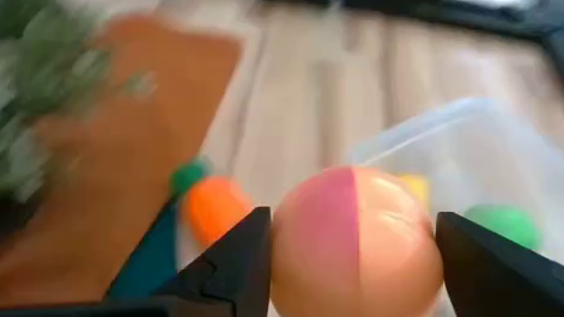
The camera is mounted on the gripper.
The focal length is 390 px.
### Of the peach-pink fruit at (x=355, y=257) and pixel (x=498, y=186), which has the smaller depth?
peach-pink fruit at (x=355, y=257)

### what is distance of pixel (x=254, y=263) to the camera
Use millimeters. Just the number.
75

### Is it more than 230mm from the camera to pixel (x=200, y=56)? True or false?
True.

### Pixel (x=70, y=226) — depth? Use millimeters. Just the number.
269

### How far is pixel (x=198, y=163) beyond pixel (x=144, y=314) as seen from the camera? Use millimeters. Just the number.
251

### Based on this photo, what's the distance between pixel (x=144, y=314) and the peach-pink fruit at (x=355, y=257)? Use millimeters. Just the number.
65

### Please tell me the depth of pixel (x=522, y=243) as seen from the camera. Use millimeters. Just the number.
249

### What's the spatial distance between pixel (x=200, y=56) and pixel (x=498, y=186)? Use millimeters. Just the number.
327

